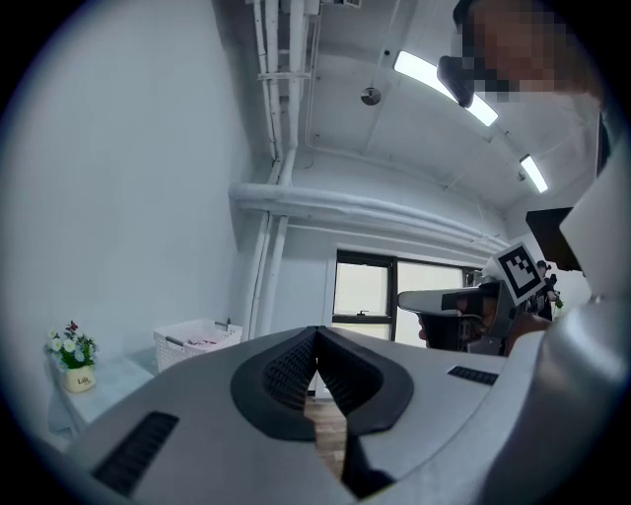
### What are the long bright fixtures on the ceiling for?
They are used to light the room.

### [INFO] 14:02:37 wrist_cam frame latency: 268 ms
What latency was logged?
The logged frame latency was 268 ms.

### When you look at this picture and think about how far things are from the camera, which would you say is nearer, pixel (x=335, y=116) or pixel (x=208, y=344)?
pixel (x=208, y=344)

### From the camera's point of view, is pixel (x=351, y=222) or the basket at (x=194, y=342) farther away?
pixel (x=351, y=222)

### Quick one: pixel (x=345, y=273) or pixel (x=267, y=252), which is farther out from the camera?
pixel (x=345, y=273)

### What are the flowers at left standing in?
Pot

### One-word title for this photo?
Workspace

